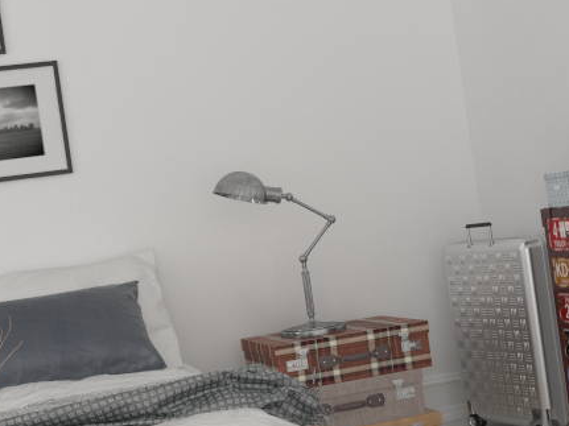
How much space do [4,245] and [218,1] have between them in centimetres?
144

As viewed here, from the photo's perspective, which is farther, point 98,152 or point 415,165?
point 415,165

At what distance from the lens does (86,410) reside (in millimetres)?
3117

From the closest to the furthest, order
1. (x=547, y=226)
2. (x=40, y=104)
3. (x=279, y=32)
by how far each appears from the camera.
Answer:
(x=547, y=226)
(x=40, y=104)
(x=279, y=32)

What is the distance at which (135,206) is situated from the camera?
5.08 m

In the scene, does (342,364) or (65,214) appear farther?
(65,214)

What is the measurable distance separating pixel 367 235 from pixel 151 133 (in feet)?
3.61

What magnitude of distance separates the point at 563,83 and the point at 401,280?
4.01 feet

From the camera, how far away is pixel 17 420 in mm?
3090

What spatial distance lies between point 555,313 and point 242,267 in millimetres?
1368

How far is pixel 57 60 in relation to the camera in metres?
5.02

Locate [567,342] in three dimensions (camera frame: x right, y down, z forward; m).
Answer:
(1.05, 0.48, 4.40)

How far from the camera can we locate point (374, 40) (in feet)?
17.9

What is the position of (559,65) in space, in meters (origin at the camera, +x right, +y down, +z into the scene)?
(1.09, -0.59, 4.74)

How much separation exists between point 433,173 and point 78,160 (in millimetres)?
1654

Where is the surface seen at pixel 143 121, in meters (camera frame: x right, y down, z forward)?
(-0.62, -0.40, 5.11)

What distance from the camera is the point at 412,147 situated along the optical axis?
5476mm

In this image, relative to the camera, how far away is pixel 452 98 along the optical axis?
5.55 metres

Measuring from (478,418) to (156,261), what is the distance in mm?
1569

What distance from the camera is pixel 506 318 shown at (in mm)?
4853

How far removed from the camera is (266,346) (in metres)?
4.61

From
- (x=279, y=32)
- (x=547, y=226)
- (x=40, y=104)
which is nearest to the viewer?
(x=547, y=226)

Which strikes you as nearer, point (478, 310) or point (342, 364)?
point (342, 364)
